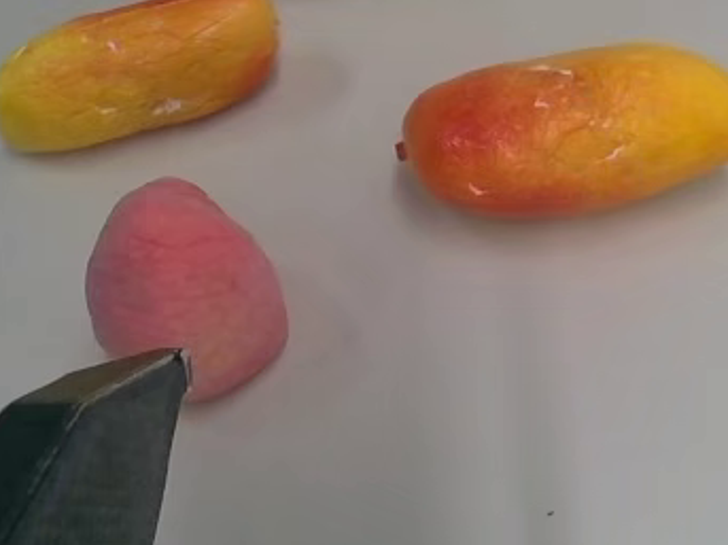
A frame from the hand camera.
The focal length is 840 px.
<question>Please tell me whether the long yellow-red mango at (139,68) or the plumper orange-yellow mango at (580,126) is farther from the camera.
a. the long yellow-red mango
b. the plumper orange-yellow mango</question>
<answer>a</answer>
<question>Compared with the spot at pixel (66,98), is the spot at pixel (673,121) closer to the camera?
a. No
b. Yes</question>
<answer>b</answer>
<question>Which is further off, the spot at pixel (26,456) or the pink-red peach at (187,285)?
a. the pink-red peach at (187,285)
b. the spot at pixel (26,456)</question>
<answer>a</answer>
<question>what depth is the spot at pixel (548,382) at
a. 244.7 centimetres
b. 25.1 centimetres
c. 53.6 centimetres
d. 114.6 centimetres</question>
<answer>b</answer>
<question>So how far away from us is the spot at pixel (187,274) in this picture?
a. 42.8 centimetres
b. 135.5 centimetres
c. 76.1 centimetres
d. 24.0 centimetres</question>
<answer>d</answer>
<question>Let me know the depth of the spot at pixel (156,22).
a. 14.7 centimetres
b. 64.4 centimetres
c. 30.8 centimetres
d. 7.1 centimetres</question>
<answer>c</answer>
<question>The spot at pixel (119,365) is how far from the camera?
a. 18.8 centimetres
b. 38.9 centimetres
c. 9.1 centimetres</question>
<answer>c</answer>
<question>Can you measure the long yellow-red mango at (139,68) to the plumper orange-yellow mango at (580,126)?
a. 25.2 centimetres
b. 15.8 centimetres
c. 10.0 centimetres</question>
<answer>b</answer>
